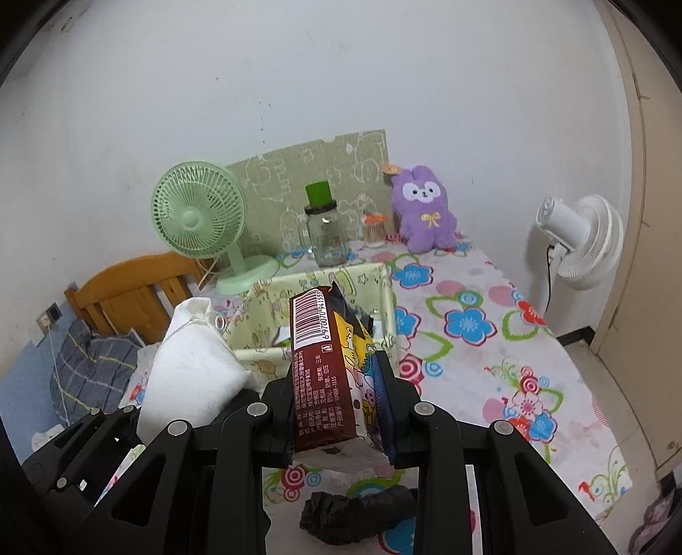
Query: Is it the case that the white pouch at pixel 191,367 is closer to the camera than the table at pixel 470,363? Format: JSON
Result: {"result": true}
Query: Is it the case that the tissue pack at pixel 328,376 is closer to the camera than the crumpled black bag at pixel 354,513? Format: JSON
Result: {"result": true}
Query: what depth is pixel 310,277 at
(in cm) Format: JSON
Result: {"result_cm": 37.6}
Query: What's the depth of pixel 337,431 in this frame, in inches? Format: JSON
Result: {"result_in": 2.5}
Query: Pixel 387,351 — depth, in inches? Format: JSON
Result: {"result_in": 9.3}
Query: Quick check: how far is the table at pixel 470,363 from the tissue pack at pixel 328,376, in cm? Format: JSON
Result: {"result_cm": 28.3}
